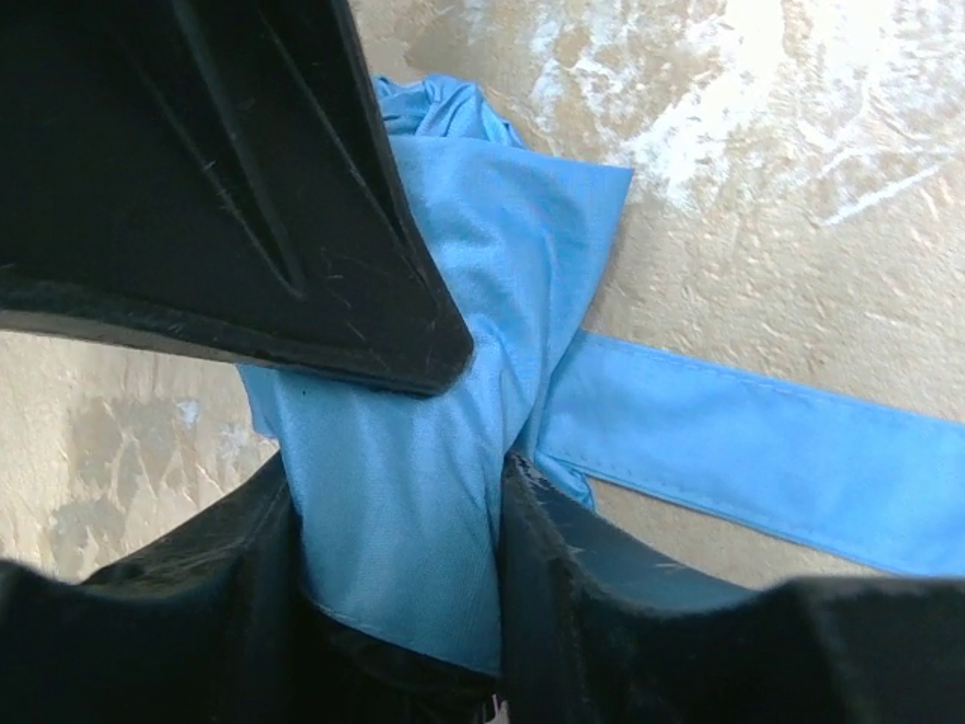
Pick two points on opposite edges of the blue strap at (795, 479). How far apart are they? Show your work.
Actual size ≈ 3.0 cm
Opposite edges: (781, 538), (817, 391)
Size in the image = √((817 - 781)² + (538 - 391)²) = 151 px
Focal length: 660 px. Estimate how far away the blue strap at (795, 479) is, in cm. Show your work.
Depth = focal length × actual size / size in the image = 660 × 3.0 / 151 = 13.1 cm
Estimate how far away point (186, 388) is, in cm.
19.1
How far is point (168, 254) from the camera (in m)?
0.076
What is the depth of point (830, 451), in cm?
12.8
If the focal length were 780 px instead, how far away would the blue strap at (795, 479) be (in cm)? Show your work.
Depth = focal length × actual size / size in the image = 780 × 3.0 / 151 = 15.5 cm
